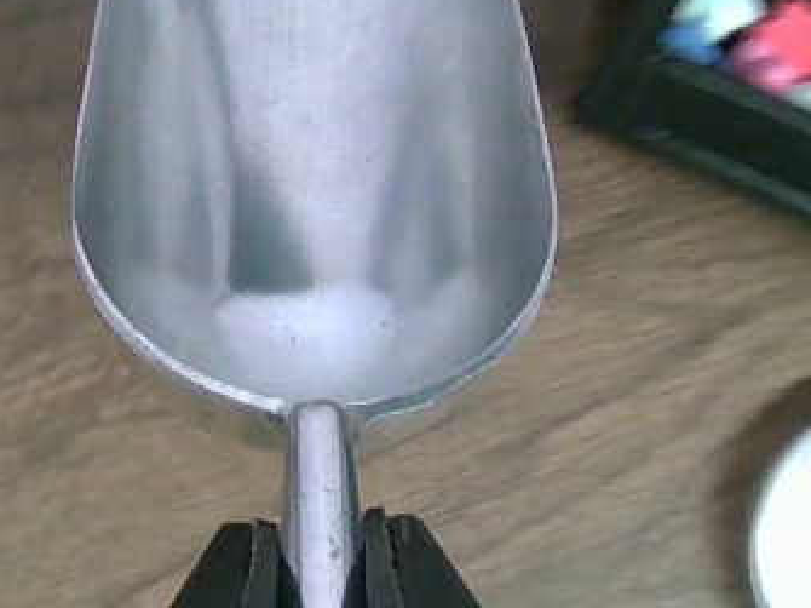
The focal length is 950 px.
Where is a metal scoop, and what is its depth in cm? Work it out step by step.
Location: (315, 190)
Edges: (110, 322), (528, 322)
Apparent size = 528 − 110 = 418 px
True size ≈ 4.7 cm
Distance from the camera = focal length × true size ÷ apparent size = 950 × 4.7 ÷ 418 = 10.7 cm
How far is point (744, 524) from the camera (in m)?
0.25
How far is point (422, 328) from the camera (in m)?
0.11
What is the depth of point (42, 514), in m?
0.24
